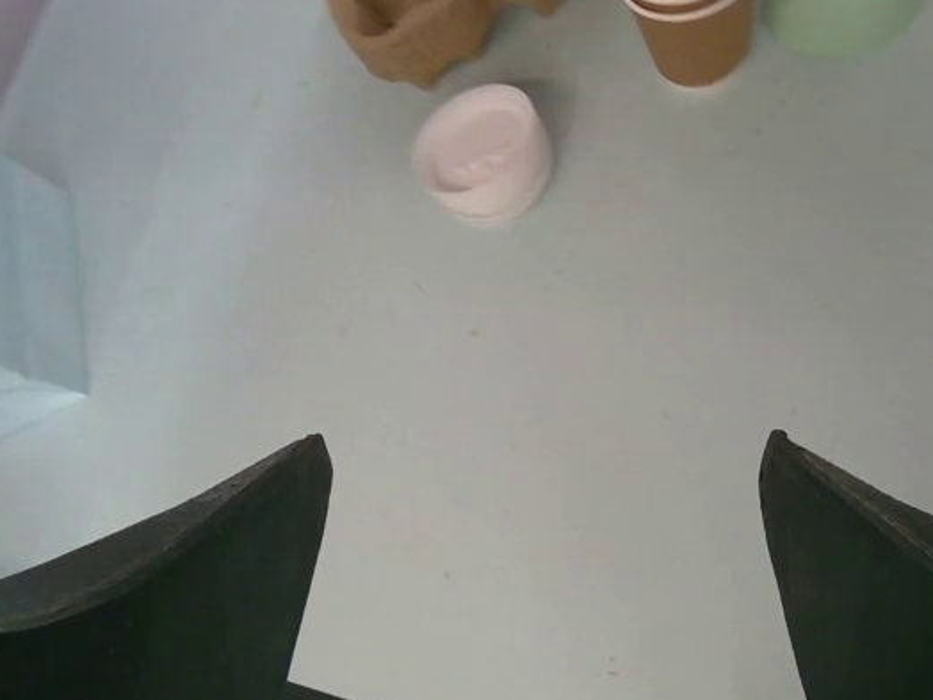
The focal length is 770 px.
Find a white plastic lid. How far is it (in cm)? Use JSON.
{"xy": [483, 155], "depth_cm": 52.6}
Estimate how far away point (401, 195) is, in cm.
58.0
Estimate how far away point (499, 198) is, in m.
0.51
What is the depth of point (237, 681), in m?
0.11
